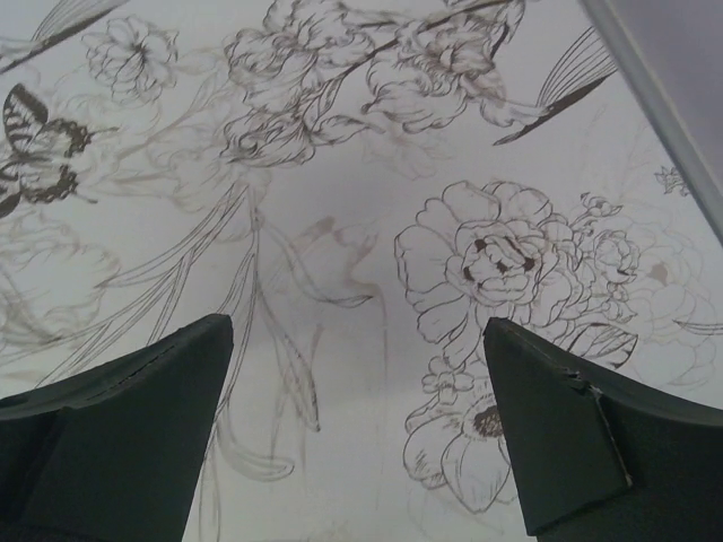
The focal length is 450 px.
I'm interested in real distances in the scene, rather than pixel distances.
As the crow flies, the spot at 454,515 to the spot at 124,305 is seven inches.
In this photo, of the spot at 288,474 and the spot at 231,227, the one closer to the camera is the spot at 288,474.
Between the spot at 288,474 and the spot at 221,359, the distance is four inches.
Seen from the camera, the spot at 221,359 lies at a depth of five inches.
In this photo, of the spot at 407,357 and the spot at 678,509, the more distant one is the spot at 407,357.
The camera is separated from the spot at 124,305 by nine inches.
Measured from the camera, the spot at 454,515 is eight inches away.
